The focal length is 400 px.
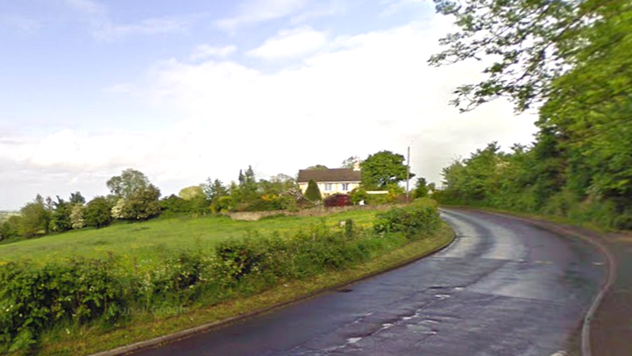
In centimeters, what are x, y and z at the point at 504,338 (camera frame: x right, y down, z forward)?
(309, 264, 649)

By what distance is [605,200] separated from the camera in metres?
21.5

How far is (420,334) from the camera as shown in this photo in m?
6.75

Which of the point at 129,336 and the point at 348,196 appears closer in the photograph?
the point at 129,336

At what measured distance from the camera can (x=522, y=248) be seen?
17172mm

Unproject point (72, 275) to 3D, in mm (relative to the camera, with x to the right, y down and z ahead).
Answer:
(-3947, 1573, 6402)

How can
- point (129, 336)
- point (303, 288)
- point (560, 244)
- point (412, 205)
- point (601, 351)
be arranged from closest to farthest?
point (601, 351), point (129, 336), point (303, 288), point (560, 244), point (412, 205)

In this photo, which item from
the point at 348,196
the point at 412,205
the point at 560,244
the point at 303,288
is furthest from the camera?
the point at 348,196

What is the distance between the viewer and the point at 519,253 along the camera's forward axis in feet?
51.4

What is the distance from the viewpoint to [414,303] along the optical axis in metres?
8.87

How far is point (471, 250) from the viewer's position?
55.2 feet

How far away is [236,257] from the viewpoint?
8.94 m

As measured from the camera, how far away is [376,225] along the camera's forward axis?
17047 millimetres

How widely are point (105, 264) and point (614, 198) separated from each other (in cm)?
2349

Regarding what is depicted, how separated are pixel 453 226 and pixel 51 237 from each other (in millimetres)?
53443

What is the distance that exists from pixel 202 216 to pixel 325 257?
1988 inches

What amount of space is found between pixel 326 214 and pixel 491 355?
126 ft

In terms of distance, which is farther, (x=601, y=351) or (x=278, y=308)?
(x=278, y=308)

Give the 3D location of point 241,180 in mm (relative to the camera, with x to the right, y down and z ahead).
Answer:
(-12644, 442, 67438)

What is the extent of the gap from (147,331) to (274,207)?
42.1 m

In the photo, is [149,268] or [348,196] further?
[348,196]

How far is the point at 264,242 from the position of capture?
9820 mm

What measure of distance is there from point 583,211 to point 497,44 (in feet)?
70.9
